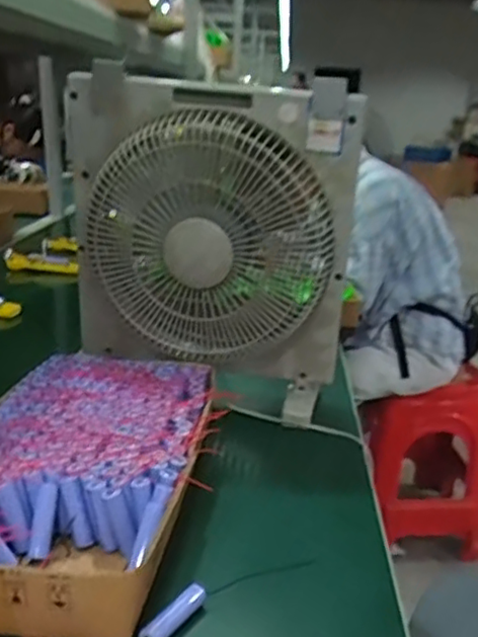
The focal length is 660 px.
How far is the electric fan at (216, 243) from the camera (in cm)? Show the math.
Edge pixels: (287, 88), (287, 425)
Actual size ≈ 44.5 cm
Apparent size = 425 − 88 = 337 px
Distance = focal length × actual size ÷ apparent size = 660 × 44.5 ÷ 337 = 87.2 cm
